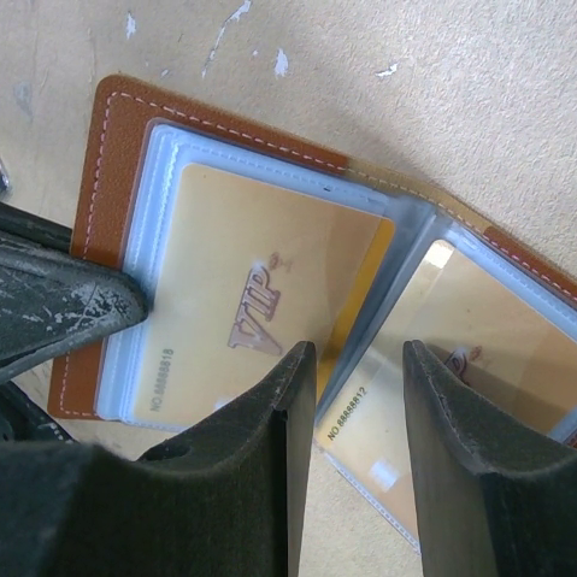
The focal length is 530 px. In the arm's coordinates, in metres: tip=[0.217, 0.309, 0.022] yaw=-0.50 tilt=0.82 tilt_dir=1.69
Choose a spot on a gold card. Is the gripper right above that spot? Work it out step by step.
Gold card: pixel (268, 265)
Spot straight below the gripper: (372, 343)
Error right in the image ≈ -0.019 m
Error up in the image ≈ 0.026 m
Image right, in the arm's axes = (cos(yaw), sin(yaw)) = (cos(-0.50), sin(-0.50)) = (0.878, -0.479)
Image up, in the arm's axes = (-sin(yaw), cos(yaw)) = (0.479, 0.878)
Move = error right × image right + error up × image up = -0.019 × (0.878, -0.479) + 0.026 × (0.479, 0.878) = (-0.004, 0.032) m
New position = tip + move = (0.217, 0.309) + (-0.004, 0.032) = (0.213, 0.341) m
Length of the move = √((-0.004)² + 0.032²) = 0.032 m
Lined up (within 0.02 m)? 0.032 ≥ 0.02, so no
